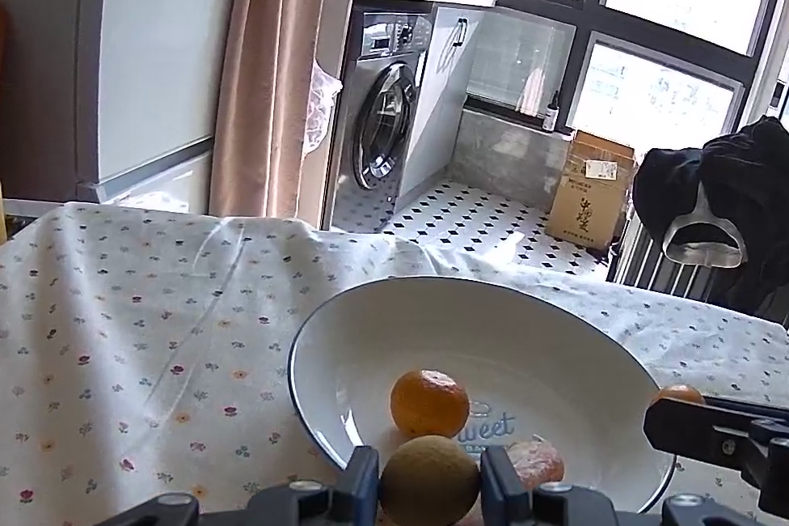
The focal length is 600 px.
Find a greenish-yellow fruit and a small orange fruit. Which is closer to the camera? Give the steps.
Greenish-yellow fruit: at (432, 477), depth: about 13.3 cm
Small orange fruit: at (428, 404), depth: about 29.2 cm
Compare the depths: 13.3 < 29.2
Closer to the camera: greenish-yellow fruit
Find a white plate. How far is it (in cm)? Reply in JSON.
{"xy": [540, 371], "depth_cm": 37.1}
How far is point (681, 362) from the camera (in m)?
0.442
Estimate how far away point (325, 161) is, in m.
1.616
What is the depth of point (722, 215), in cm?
112.6
